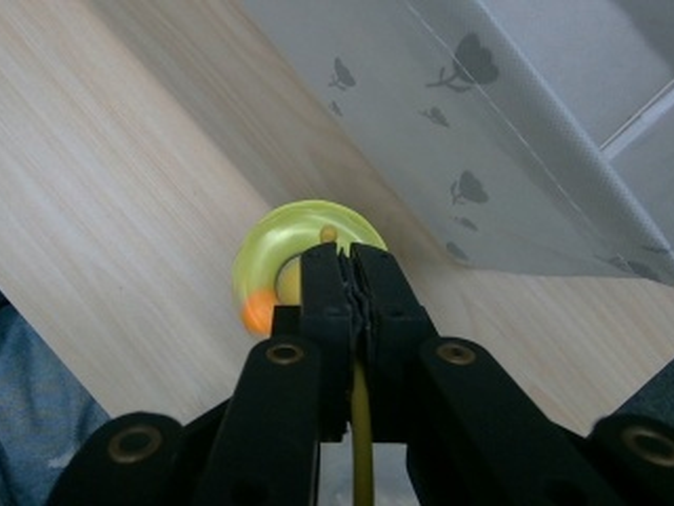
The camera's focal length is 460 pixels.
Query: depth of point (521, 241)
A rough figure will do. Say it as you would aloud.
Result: nine inches
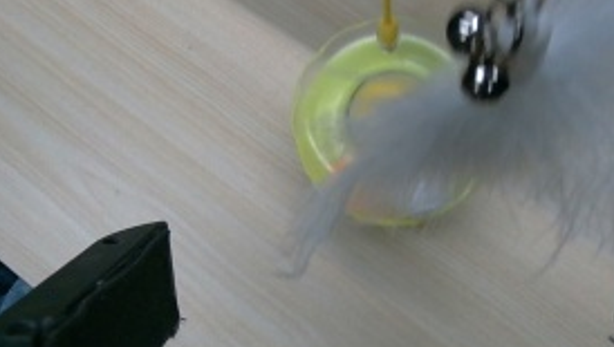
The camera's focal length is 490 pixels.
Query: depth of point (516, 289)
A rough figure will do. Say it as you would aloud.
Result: nine inches
